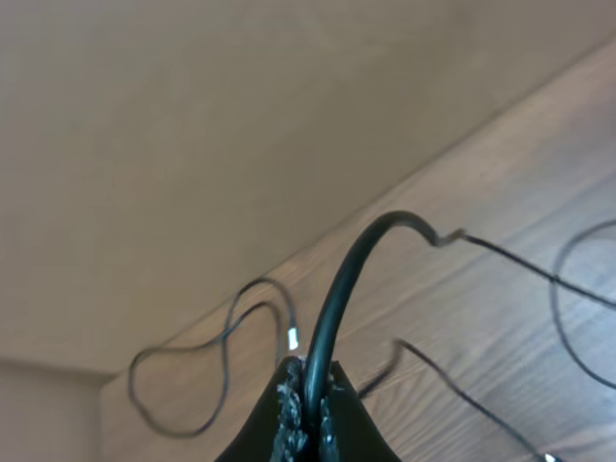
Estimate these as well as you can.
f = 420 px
[INFO] the point at 392,266 vs the point at 575,216 closest: point at 575,216
[INFO] distance from the point at 379,422 to the point at 289,185 (inches): 13
[INFO] distance camera to the point at 476,329 (inches): 20
[INFO] more distant of the point at 28,152 / the point at 84,282: point at 84,282
[INFO] direct distance the point at 575,216–the point at 392,266 (inches): 9
